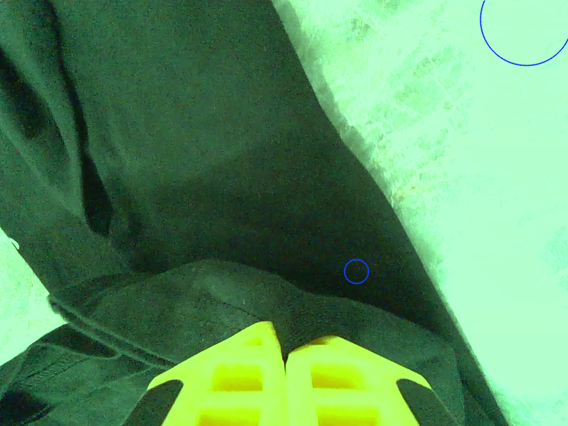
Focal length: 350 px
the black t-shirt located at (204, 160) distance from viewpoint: 5.9 inches
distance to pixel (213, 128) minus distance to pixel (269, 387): 3.3 inches
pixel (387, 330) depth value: 4.6 inches
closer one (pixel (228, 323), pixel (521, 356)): Pixel (228, 323)
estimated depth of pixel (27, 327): 10.8 inches
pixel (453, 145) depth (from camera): 5.1 inches
